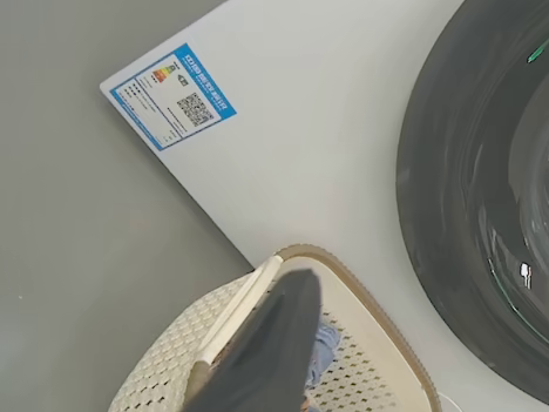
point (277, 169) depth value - 53.7 centimeters.
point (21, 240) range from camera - 51.2 centimeters.
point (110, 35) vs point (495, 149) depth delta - 21.7 centimeters.
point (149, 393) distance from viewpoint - 47.5 centimeters.
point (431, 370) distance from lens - 62.2 centimeters.
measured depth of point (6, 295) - 49.3 centimeters.
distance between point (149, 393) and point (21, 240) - 15.3 centimeters.
